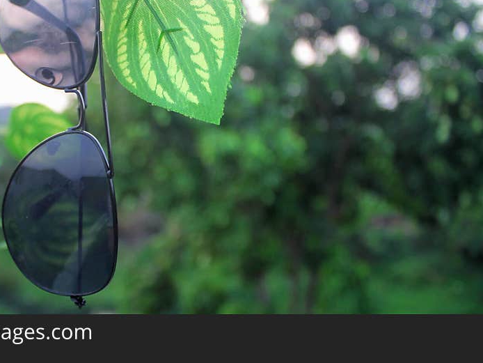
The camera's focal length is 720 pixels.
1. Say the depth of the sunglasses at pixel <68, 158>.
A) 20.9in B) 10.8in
B
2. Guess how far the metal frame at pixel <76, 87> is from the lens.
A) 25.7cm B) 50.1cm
A
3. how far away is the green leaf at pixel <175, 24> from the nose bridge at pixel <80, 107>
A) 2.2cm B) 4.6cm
B
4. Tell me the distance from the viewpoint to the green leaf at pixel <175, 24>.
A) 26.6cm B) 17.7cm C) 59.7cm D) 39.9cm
A
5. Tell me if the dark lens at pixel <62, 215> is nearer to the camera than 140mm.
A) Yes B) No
B
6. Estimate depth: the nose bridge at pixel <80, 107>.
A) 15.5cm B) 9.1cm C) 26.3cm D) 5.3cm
C
